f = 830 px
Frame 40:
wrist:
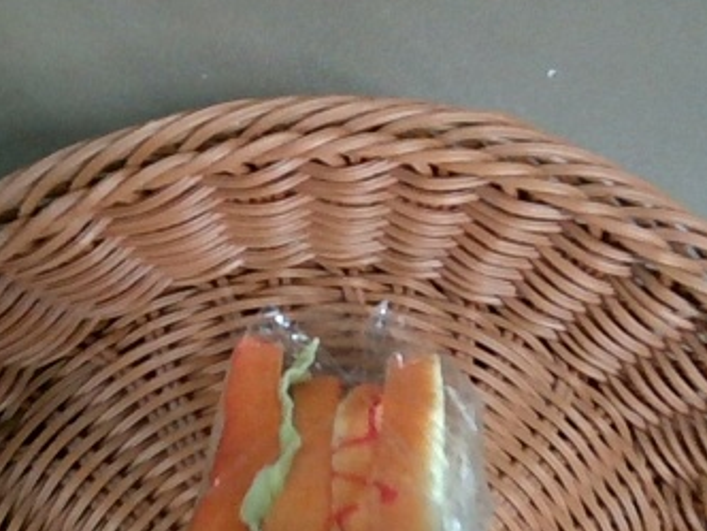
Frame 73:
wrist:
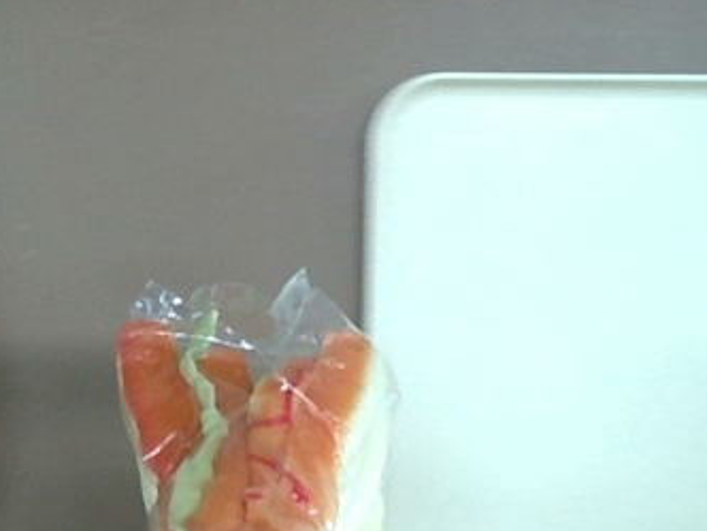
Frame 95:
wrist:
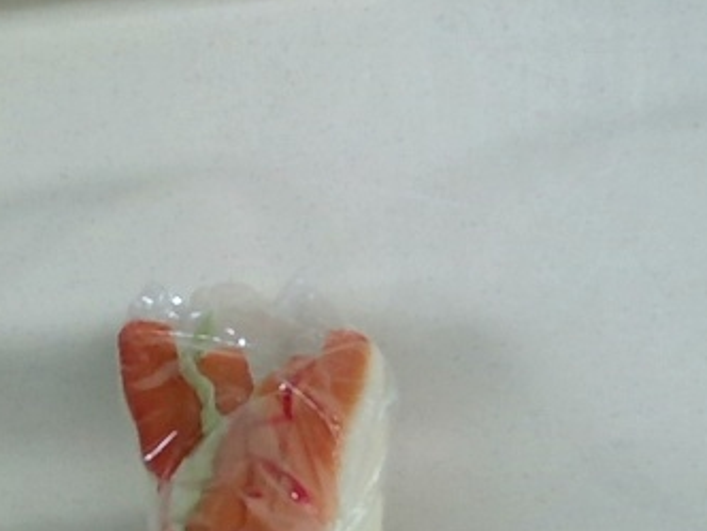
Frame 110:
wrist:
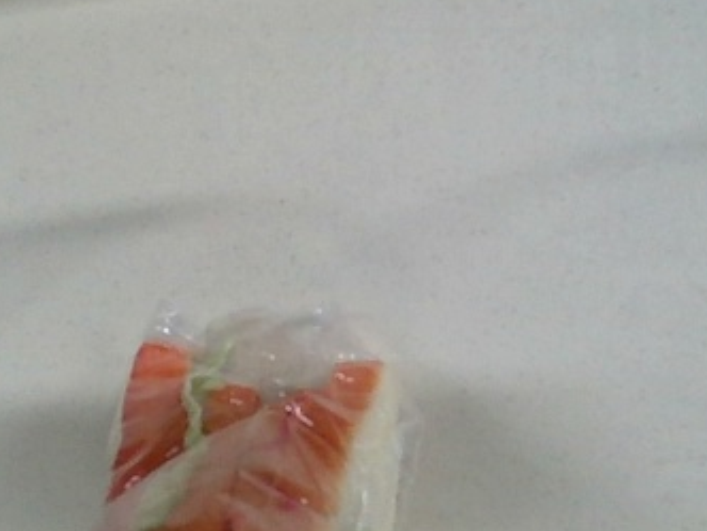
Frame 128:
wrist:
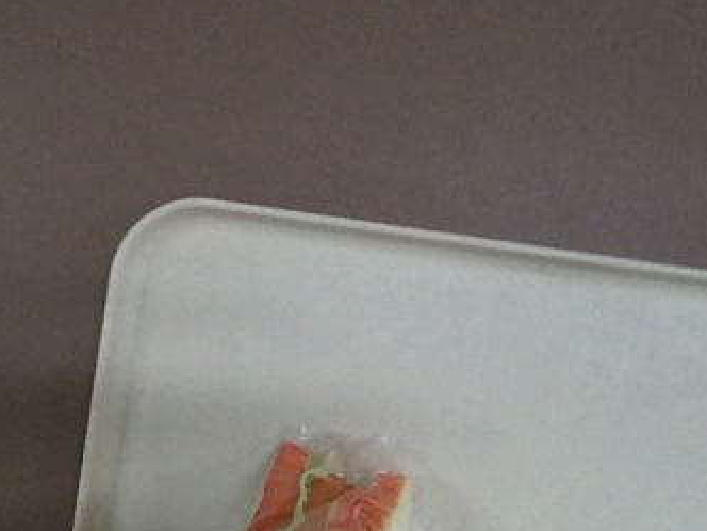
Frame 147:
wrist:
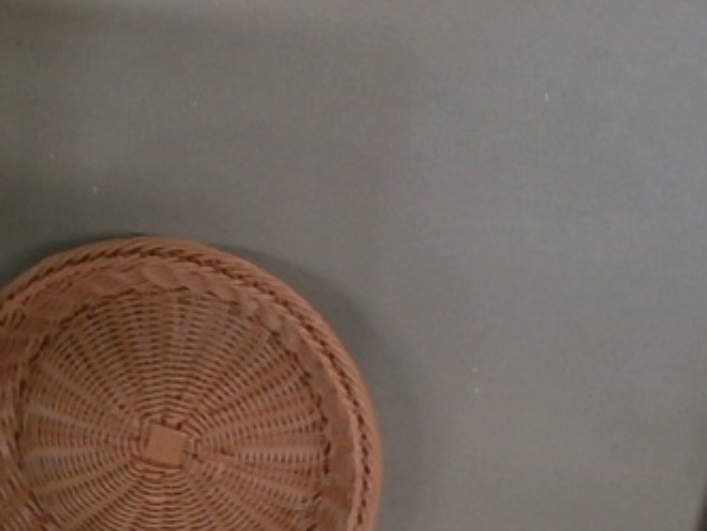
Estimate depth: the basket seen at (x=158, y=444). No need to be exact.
Roughly 56 cm.
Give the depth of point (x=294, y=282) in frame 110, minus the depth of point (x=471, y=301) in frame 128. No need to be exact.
-13 cm.
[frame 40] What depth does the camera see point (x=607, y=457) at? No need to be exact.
Roughly 23 cm.
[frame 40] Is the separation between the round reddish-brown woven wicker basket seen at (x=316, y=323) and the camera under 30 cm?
Yes.
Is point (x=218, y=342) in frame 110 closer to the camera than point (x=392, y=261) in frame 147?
Yes.
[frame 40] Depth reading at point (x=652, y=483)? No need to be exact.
Roughly 23 cm.
